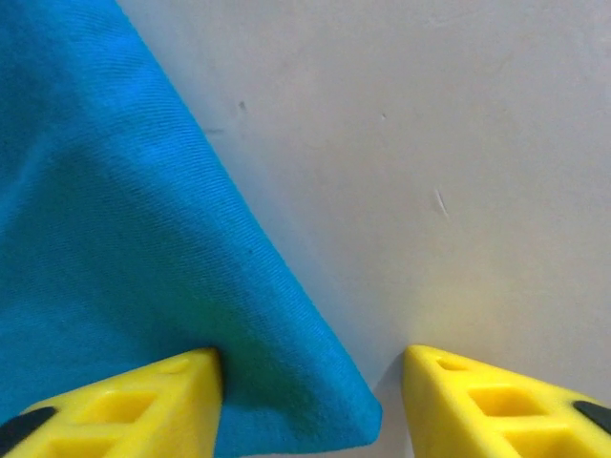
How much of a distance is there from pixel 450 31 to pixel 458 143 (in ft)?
0.068

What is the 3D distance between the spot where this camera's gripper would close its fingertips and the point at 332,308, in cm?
1.6

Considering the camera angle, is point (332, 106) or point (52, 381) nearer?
point (332, 106)

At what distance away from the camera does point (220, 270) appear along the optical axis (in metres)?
0.077

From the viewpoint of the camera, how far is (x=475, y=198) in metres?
0.077

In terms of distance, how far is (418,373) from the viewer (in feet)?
0.268

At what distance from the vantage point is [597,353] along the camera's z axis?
0.085 metres

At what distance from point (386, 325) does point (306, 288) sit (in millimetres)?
21

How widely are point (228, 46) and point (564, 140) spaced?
0.069 m

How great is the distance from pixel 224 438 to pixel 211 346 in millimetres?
26

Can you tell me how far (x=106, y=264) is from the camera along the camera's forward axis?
0.085 meters

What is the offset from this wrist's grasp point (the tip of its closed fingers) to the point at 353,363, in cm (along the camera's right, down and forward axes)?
(1.1, 0.0, 0.3)

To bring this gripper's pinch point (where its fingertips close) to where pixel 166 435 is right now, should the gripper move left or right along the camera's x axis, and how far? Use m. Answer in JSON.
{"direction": "left", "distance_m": 0.024}

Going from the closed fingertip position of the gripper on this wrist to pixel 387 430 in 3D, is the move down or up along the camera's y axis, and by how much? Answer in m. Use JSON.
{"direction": "down", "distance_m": 0.021}

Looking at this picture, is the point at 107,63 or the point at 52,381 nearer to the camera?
the point at 107,63

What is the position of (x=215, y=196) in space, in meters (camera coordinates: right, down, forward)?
(-0.018, -0.007, 0.075)

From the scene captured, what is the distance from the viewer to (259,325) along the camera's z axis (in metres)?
0.080

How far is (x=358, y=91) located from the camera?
74 mm

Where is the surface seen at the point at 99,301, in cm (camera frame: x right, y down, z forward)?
(-5.0, 1.8, 9.1)

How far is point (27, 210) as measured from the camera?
0.272 ft

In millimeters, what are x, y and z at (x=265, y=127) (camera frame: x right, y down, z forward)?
(-9, -22, 80)

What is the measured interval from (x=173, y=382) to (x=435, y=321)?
0.059m

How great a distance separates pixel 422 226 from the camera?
81mm

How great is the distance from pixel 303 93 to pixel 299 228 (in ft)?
0.096
